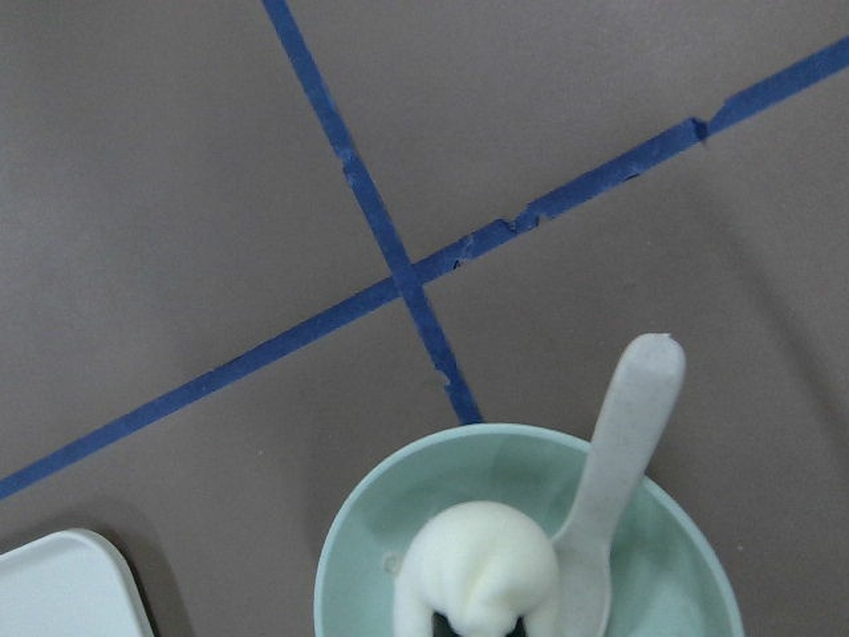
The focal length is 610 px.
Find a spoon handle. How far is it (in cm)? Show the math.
Location: (646, 378)
Opposite edges: (583, 541), (665, 335)
Size in the image = sqrt((665 - 583)**2 + (541 - 335)**2) = 222 px
Real size ~ 7.8 cm
Distance = focal length * real size / size in the image = 610 * 7.8 / 222 = 21.4 cm
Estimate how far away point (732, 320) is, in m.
0.225
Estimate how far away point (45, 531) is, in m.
0.324
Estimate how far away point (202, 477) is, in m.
0.294
